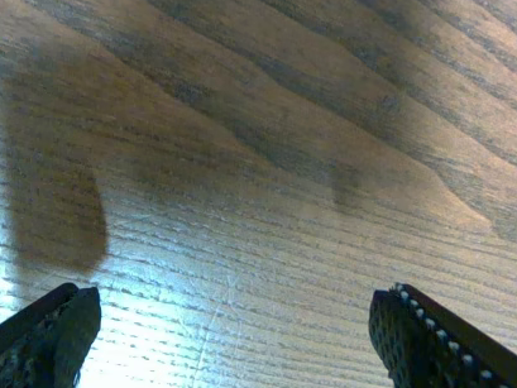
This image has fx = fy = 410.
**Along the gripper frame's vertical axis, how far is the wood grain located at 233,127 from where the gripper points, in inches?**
Shift 1.3 in up.

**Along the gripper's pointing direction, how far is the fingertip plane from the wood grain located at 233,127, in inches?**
About 1.2 in, forward only.

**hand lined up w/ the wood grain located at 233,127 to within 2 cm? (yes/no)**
No.

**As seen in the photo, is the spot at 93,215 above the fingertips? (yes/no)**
Yes.

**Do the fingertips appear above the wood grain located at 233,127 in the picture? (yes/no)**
No.

